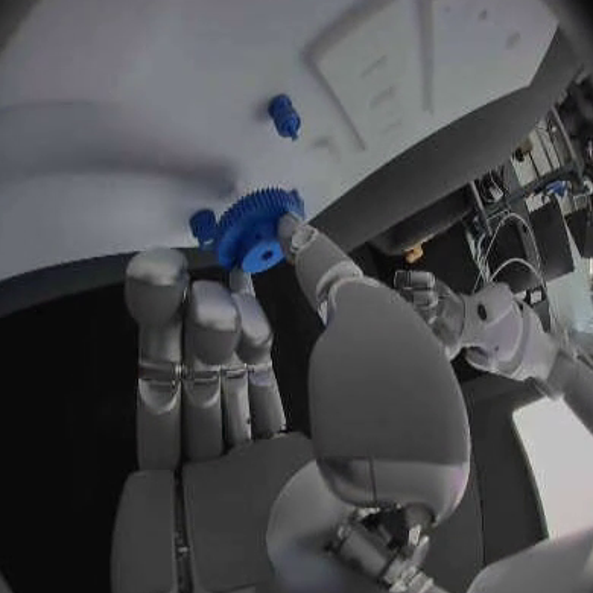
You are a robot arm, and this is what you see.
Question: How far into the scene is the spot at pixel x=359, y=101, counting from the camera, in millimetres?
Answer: around 105 millimetres

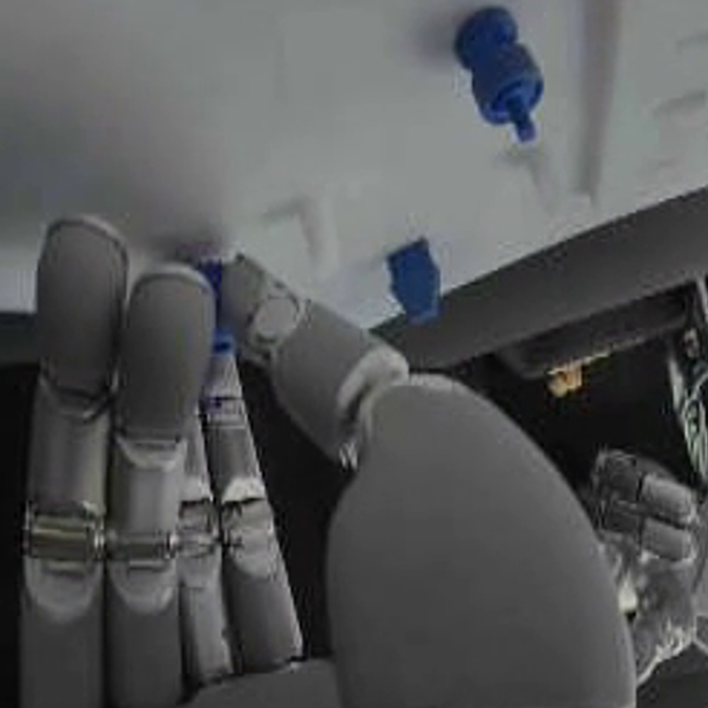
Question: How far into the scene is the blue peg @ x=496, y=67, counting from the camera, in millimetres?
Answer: around 67 millimetres

